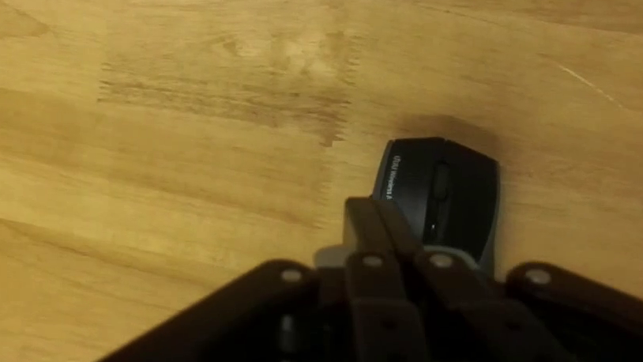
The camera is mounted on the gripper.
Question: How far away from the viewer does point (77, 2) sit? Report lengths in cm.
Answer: 30.2 cm

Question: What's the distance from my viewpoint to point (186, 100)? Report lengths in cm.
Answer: 30.8 cm

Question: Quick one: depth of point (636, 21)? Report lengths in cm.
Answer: 28.2 cm

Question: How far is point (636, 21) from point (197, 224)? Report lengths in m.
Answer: 0.238 m

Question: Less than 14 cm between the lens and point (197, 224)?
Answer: no

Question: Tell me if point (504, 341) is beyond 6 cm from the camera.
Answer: yes

